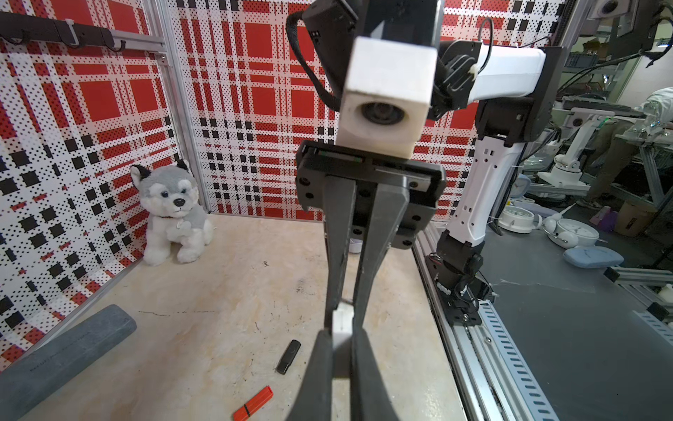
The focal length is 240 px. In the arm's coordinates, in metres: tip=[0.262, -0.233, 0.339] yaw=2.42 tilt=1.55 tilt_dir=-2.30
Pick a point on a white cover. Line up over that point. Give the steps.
White cover: at (342, 325)
Going straight down, the gripper lands at: (340, 341)
Error right in the picture ≈ 0.001 m
Error up in the picture ≈ 0.002 m
Picture right, in the arm's axes = (cos(yaw), sin(yaw)) = (cos(2.42), sin(2.42)) = (-0.751, 0.661)
Picture up, in the arm's axes = (-sin(yaw), cos(yaw)) = (-0.661, -0.751)
Move = error right × picture right + error up × picture up = 0.001 × (-0.751, 0.661) + 0.002 × (-0.661, -0.751) = (-0.002, -0.001) m
Target = tip + move = (0.262, -0.233) + (-0.002, -0.001) = (0.260, -0.234) m
Length of the move = √((-0.002)² + (-0.001)²) = 0.002 m
Lined up already (within 0.02 m)? 0.002 < 0.02, so yes
